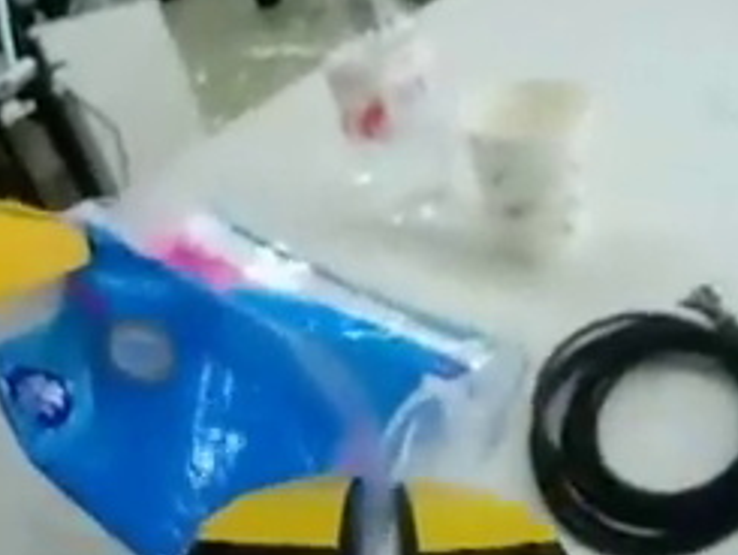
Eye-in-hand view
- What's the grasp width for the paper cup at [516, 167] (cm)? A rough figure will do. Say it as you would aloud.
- Five centimetres.
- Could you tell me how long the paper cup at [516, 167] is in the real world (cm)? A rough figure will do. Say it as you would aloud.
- Nine centimetres.
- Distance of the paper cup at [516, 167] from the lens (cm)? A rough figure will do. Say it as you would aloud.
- Thirty centimetres.
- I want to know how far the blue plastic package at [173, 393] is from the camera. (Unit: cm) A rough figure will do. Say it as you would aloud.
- Sixteen centimetres.
